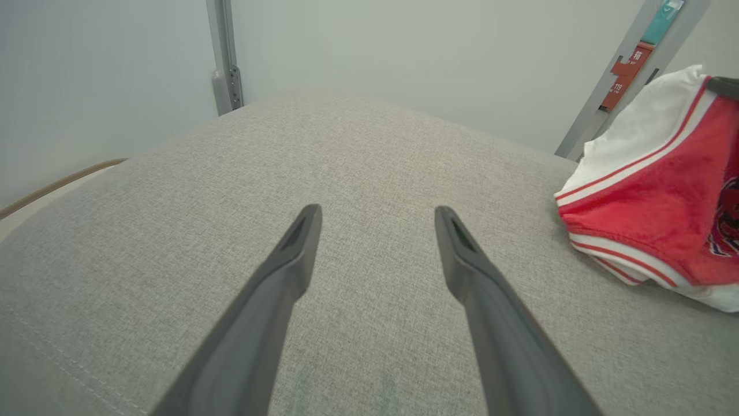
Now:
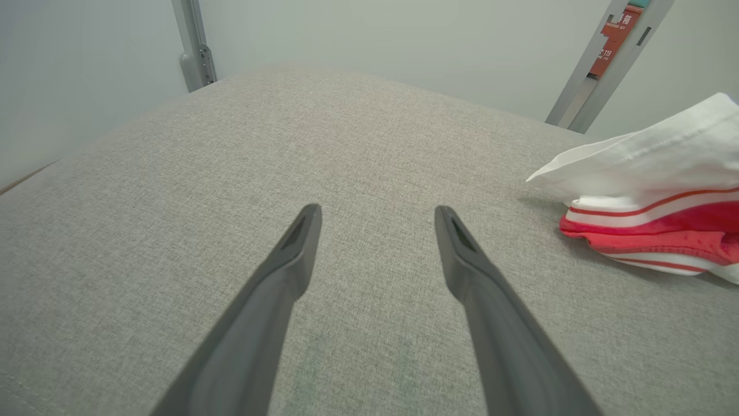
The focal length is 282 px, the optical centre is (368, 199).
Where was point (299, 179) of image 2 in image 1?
[332, 198]
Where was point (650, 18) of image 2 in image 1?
[660, 58]
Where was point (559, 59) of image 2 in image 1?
[570, 94]
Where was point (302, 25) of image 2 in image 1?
[327, 52]
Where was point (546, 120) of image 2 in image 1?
[555, 152]
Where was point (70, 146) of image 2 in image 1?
[106, 153]
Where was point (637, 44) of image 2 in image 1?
[645, 83]
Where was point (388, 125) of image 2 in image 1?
[410, 152]
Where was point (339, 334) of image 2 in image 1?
[369, 338]
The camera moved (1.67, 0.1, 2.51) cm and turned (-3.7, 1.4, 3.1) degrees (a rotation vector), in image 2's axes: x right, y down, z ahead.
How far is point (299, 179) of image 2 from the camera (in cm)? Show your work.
Match in image 1: (332, 198)
Lens distortion: small
With the camera's turn undone = (332, 198) rotated by (3.7, -1.4, -3.1) degrees = (324, 182)
Shift in x = 324 − 299 = 25 px
Pixels from centre = 324 − 368 = -44 px
Depth = (focal length × move right − pixels from centre × move ahead) / shift = (282 × 1.67 − (-44) × 2.51) / 25 = (470.94 − (-110.44)) / 25 = 581.38 / 25 = 23.3 cm
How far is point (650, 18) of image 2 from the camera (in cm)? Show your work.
Match in image 1: (660, 58)
Lens distortion: too large to triangulate
Depth ≈ 49.5 cm
